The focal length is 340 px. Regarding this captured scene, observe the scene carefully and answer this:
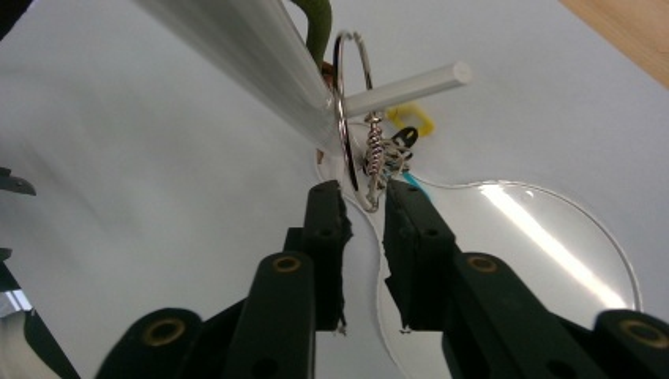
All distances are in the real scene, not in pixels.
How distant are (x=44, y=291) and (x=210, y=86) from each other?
0.251m

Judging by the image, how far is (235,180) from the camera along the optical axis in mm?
289

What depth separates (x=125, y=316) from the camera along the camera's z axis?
304 mm

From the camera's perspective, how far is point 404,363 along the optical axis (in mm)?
244

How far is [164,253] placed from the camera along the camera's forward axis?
0.299 metres

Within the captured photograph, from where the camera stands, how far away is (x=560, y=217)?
23.3 centimetres

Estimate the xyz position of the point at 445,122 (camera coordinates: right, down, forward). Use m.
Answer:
(0.084, -0.050, 0.258)

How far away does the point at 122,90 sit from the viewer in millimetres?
313

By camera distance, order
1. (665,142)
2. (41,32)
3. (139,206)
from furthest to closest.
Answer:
(41,32), (139,206), (665,142)

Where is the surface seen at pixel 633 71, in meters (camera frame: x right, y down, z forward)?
(0.206, -0.081, 0.235)

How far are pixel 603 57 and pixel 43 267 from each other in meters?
0.501

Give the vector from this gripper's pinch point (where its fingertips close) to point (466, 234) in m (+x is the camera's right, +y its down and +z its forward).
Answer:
(0.085, 0.026, 0.130)

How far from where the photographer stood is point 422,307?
0.259 feet

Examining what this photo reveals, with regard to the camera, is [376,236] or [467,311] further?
[376,236]

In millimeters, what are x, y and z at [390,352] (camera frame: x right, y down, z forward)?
(41, 118, 247)

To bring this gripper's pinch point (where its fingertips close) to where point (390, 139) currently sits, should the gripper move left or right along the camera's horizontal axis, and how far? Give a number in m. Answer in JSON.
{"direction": "right", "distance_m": 0.034}

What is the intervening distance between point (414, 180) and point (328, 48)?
12.8 centimetres

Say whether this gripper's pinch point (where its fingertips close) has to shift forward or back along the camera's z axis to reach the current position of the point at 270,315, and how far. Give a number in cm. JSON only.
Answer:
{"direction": "back", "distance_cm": 5.5}

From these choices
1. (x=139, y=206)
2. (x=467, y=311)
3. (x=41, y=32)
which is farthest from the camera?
(x=41, y=32)

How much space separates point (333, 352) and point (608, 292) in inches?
7.68

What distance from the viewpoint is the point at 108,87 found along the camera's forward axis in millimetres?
316

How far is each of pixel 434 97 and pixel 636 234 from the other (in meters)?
0.166

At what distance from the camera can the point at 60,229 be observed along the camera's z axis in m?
0.320

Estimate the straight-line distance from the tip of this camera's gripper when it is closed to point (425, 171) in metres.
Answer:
0.159

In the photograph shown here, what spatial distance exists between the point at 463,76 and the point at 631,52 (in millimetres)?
251

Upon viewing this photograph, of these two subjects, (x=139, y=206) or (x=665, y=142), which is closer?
(x=665, y=142)
